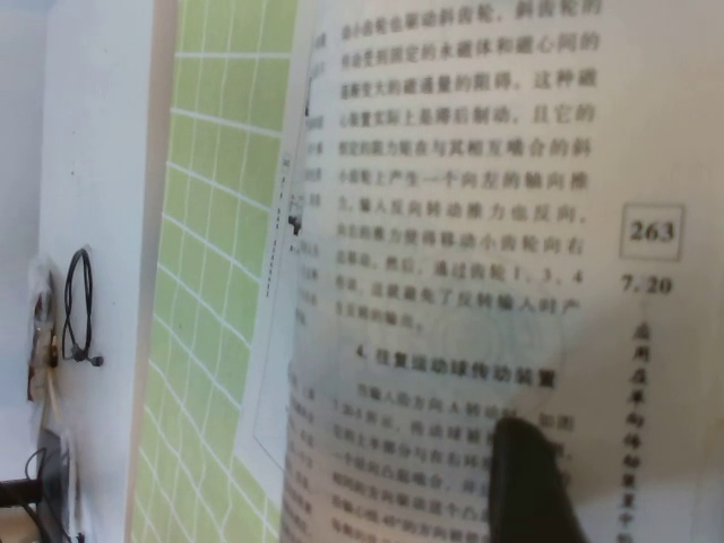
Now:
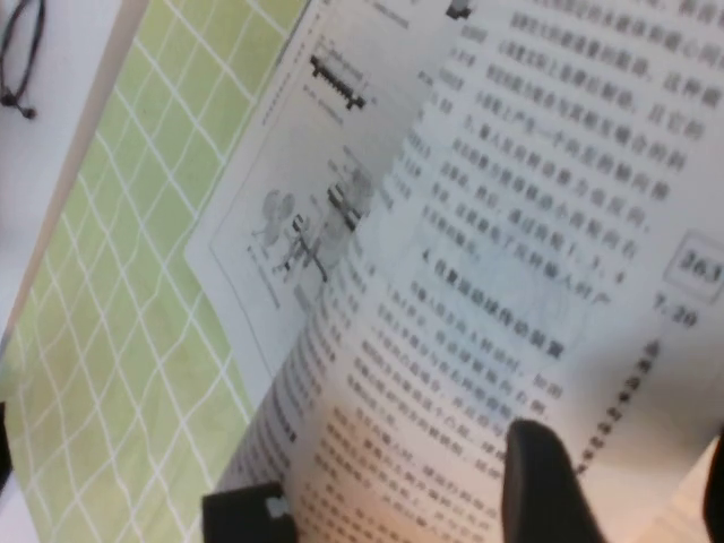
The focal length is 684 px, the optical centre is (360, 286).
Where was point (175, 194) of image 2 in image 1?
[222, 396]
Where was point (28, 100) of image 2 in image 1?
[95, 349]
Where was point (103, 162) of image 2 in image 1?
[160, 386]
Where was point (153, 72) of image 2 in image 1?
[178, 288]
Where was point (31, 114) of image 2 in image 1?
[99, 362]
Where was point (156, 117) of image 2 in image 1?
[190, 327]
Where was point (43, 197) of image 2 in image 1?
[123, 437]
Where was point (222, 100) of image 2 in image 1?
[236, 291]
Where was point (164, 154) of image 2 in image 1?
[204, 360]
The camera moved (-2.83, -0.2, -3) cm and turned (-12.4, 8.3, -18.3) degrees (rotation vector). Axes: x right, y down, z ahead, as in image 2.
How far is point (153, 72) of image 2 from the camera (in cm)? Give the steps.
In image 1: (178, 288)
Lens distortion: small
Corrected for the turn = (178, 288) rotated by (12.4, -8.3, 18.3) degrees = (94, 56)
Shift in x = 94 − 153 = -59 px
Pixels from centre = 94 − 360 = -266 px
Depth = (focal length × move right − pixels from centre × move ahead) ÷ shift = (684 × (-2.83) − (-266) × (-3)) ÷ (-59) = (-1935.72 − 798) ÷ (-59) = -2733.72 ÷ (-59) = 46.3 cm
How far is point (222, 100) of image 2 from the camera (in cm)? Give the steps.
In image 1: (236, 291)
Lens distortion: small
Corrected for the turn = (236, 291) rotated by (12.4, -8.3, 18.3) degrees = (156, 82)
Shift in x = 156 − 222 = -66 px
Pixels from centre = 156 − 360 = -204 px
Depth = (focal length × move right − pixels from centre × move ahead) ÷ shift = (684 × (-2.83) − (-204) × (-3)) ÷ (-66) = (-1935.72 − 612) ÷ (-66) = -2547.72 ÷ (-66) = 38.6 cm
